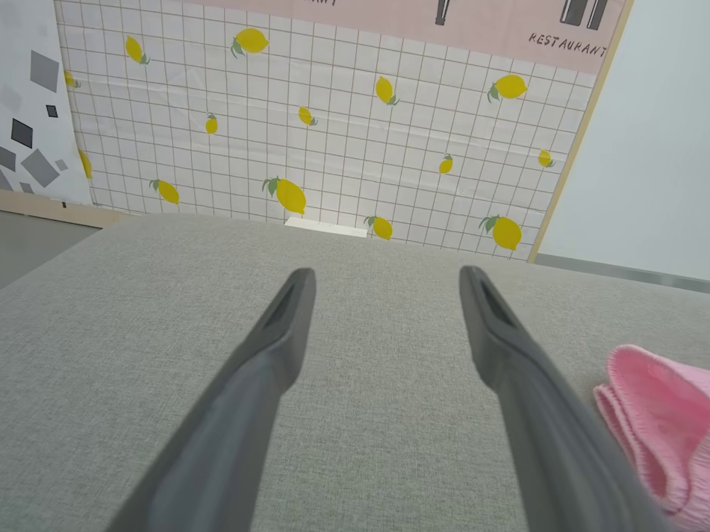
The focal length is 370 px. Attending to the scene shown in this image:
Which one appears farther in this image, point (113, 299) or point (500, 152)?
point (500, 152)

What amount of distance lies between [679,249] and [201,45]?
145.3cm

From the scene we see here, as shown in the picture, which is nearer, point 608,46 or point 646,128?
point 608,46

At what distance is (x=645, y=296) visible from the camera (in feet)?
1.408

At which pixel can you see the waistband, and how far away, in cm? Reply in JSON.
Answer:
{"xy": [649, 415], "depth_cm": 22.1}

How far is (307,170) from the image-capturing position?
92.8cm

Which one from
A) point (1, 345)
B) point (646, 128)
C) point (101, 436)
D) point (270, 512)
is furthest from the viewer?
point (646, 128)

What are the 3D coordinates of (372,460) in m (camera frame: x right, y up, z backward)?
(0.010, -0.114, -0.214)

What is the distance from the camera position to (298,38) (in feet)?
2.543

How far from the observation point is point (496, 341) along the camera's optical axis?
77 millimetres

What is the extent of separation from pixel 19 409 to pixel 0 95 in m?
1.135

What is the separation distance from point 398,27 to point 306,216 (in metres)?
0.504

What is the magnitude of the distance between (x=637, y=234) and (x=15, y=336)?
4.462 ft

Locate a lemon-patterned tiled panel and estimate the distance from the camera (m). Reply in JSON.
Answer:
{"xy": [314, 110], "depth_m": 0.850}

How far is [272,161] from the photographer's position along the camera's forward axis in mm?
927

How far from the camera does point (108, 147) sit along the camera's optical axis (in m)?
0.963

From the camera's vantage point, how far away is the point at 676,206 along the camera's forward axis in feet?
3.221

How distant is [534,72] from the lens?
2.476ft

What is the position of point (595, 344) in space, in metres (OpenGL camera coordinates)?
(0.221, -0.072, -0.321)
